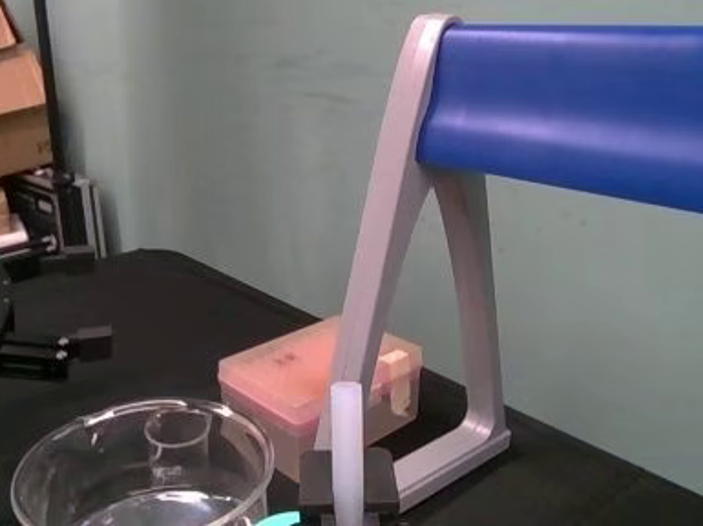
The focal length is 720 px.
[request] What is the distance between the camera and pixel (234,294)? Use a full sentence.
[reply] The distance between the camera and pixel (234,294) comes out to 736 millimeters.
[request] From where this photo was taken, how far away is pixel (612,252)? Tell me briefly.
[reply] Pixel (612,252) lies at roughly 745 millimeters from the camera.
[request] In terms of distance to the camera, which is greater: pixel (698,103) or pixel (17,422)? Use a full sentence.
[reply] Of the two, pixel (698,103) and pixel (17,422), the farther is pixel (17,422).
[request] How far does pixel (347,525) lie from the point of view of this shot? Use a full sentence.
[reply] From where the picture was taken, pixel (347,525) is about 156 millimeters away.
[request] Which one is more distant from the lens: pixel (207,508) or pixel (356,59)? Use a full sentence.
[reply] In this photo, of pixel (207,508) and pixel (356,59), the more distant one is pixel (356,59).
